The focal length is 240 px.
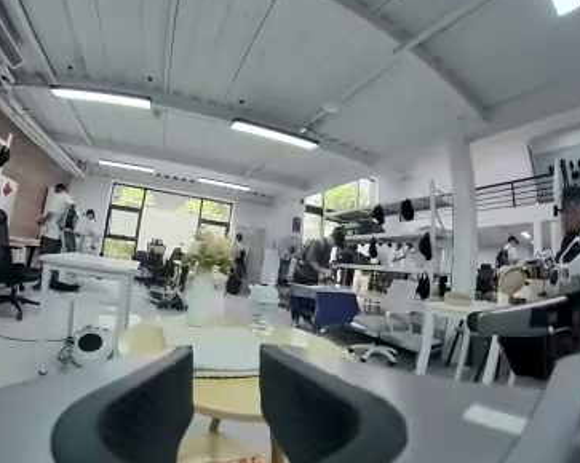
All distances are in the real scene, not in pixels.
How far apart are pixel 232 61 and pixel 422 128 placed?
8.807 ft

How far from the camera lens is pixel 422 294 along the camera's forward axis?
99.70 inches

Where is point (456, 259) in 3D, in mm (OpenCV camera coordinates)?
(1930, 315, 2634)

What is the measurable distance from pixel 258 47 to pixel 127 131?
2.901 meters

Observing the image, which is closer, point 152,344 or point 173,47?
point 152,344

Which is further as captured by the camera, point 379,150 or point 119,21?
point 379,150

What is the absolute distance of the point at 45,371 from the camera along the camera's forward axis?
35.58 inches

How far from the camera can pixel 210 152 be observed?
4314 millimetres

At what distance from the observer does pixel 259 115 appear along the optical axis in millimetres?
3158

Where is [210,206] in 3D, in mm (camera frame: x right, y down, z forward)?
(-1727, -550, 5012)

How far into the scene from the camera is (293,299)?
11.135 ft

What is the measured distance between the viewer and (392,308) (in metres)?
2.636

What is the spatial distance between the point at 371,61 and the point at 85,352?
3500 mm

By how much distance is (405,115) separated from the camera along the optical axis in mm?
2963

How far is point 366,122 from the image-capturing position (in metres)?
3.214

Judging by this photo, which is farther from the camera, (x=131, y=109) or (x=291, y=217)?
(x=291, y=217)

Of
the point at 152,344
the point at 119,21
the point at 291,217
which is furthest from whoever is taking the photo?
the point at 291,217

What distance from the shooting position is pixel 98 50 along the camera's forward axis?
5.349 feet

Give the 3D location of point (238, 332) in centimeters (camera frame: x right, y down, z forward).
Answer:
(-13.5, 28.8, 63.6)

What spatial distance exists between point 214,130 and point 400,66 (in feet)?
8.864

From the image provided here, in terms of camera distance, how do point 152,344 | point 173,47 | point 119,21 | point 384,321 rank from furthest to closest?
point 384,321 → point 173,47 → point 119,21 → point 152,344

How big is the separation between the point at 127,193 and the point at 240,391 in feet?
16.930

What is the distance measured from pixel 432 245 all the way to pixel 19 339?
4.071 meters
